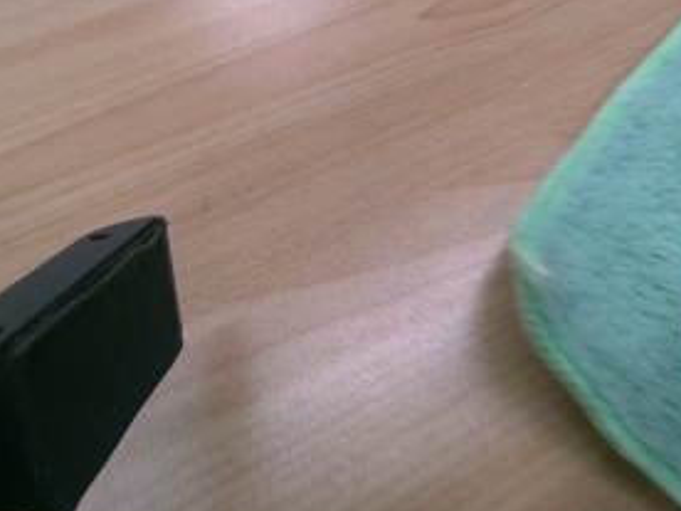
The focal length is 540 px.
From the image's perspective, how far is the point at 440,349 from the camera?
0.12 meters

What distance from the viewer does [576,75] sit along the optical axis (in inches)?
5.70

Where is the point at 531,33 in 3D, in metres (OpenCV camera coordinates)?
(0.057, -0.066, 0.153)

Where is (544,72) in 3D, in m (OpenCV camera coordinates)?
(0.058, -0.052, 0.146)

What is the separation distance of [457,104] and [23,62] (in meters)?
0.12

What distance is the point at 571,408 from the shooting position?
108 mm

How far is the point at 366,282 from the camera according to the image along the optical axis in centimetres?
12.3

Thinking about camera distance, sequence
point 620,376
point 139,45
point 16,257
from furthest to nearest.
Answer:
point 139,45 > point 16,257 > point 620,376

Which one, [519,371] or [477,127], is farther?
[477,127]

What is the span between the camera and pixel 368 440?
0.11 meters

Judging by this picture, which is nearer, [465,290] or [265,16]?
[465,290]

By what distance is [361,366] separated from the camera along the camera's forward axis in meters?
0.12

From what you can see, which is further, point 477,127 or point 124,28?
point 124,28

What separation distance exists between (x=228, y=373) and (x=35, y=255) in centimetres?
5.5

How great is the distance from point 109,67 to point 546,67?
123 millimetres

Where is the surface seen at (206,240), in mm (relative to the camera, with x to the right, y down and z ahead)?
(-31, -4, 130)

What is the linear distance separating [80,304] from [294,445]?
0.06 metres

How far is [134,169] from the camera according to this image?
0.14 metres

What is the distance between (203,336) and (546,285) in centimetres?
7.8

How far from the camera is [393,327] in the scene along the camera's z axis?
0.12 m

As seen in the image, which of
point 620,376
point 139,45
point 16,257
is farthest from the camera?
point 139,45

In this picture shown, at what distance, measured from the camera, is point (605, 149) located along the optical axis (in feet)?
0.44

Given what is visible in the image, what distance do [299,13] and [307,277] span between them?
8.5 cm
